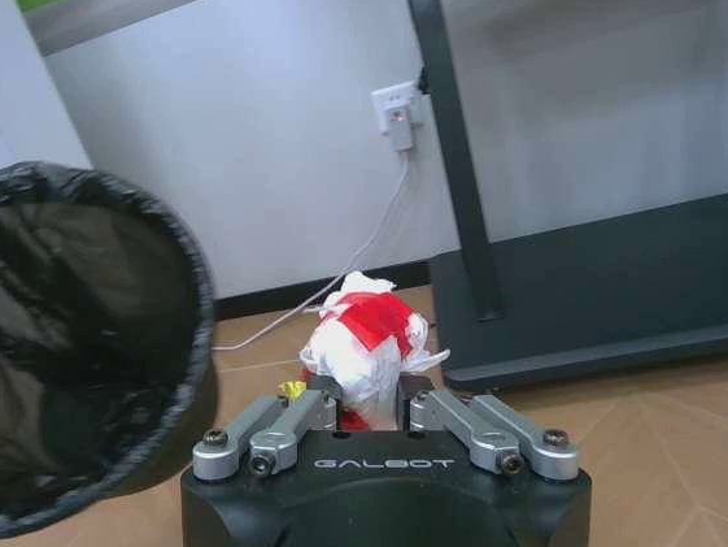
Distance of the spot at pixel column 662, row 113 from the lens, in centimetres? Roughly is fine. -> About 96 centimetres.
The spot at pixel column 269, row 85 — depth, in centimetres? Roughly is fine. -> About 101 centimetres.
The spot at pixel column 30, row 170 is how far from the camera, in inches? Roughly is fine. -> About 13 inches.
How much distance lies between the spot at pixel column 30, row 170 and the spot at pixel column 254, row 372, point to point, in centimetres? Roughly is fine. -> About 71 centimetres.
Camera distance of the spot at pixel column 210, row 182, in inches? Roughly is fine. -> About 44 inches.
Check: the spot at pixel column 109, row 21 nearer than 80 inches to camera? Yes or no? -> Yes.
